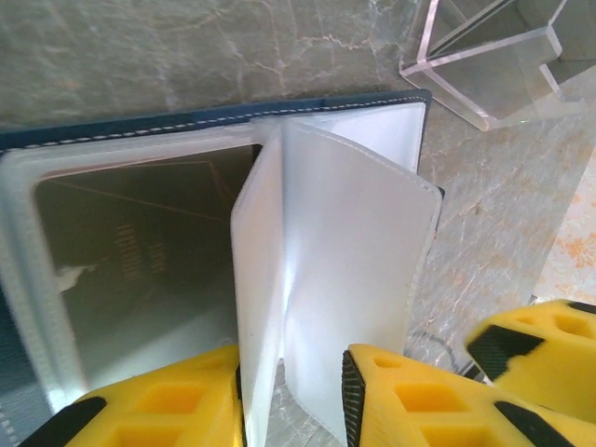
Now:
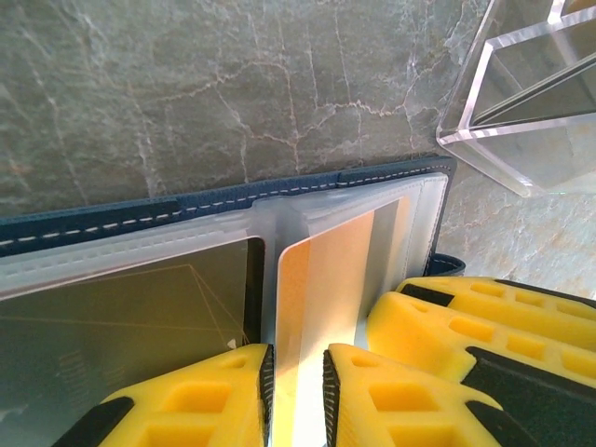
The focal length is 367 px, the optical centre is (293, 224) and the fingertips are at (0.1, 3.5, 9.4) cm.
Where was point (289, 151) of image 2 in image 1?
[276, 78]
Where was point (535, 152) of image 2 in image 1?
[487, 80]
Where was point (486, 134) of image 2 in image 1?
[442, 62]
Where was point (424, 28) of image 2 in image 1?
out of view
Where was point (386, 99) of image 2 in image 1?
[353, 34]
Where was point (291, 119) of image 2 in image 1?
[276, 50]
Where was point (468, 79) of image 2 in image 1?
[423, 16]
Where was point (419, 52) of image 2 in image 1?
out of view
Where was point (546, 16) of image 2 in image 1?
out of view
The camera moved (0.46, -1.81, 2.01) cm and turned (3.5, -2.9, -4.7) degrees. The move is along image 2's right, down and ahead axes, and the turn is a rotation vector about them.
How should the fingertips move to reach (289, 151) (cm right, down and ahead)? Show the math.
Match in image 1: (276, 78)
Lens distortion: small
Without the rotation = (276, 78) rotated by (-3.5, 2.9, 4.7) degrees = (306, 103)
Parallax in y = 103 - 151 = -48 px
Pixels from centre = 103 - 224 = -121 px
Depth = (focal length · move down - pixels from centre · move ahead) / parallax = (367 · (-1.81) - (-121) · 2.01) / (-48) = (-664.27 - (-243.21)) / (-48) = -421.06 / (-48) = 8.8 cm
Right of the camera = (x - centre x) · depth / focal length = (289 - 293) · 8.8 / 367 = -0.1 cm
Down from the camera = (y - centre y) · depth / focal length = (151 - 224) · 8.8 / 367 = -1.8 cm
Offset = (right, down, depth) - fingertips = (-0.1, -1.8, 8.8) - (0.1, 3.5, 9.4) = (-0.2, -5.3, -0.6) cm
Between the fingers? no
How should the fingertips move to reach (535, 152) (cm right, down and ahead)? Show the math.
Match in image 1: (487, 80)
Lens distortion: small
Without the rotation = (487, 80) rotated by (-3.5, 2.9, 4.7) degrees = (518, 119)
Parallax in y = 119 - 152 = -33 px
Pixels from centre = 119 - 224 = -105 px
Depth = (focal length · move down - pixels from centre · move ahead) / parallax = (367 · (-1.81) - (-105) · 2.01) / (-33) = (-664.27 - (-211.05)) / (-33) = -453.22 / (-33) = 13.7 cm
Right of the camera ≈ 9.2 cm
Down from the camera ≈ -2.7 cm
Offset = (right, down, depth) - fingertips = (9.2, -2.7, 13.7) - (0.1, 3.5, 9.4) = (9.1, -6.2, 4.3) cm
Between the fingers? no
